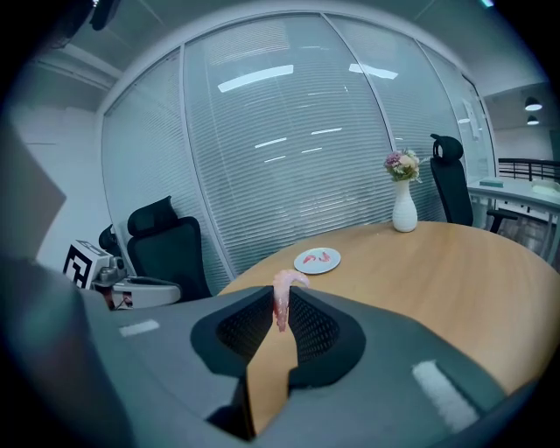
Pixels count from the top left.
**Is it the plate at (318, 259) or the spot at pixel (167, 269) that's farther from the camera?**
That's the spot at pixel (167, 269).

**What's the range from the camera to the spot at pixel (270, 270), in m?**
I'd estimate 0.434m.

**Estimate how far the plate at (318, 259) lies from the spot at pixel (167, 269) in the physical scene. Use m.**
Somewhere around 0.733m.

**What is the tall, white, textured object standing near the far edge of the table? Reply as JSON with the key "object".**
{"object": "vase"}

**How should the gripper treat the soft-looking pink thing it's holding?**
Hold it with a light, steady grip so it doesn't get squashed or slip out.

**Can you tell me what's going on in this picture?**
A gripper holds a curved pink item that looks like a shrimp over a wooden table in an office, with more pink pieces on a dish, some flowers, and black chairs in front of a glass partition with blinds.

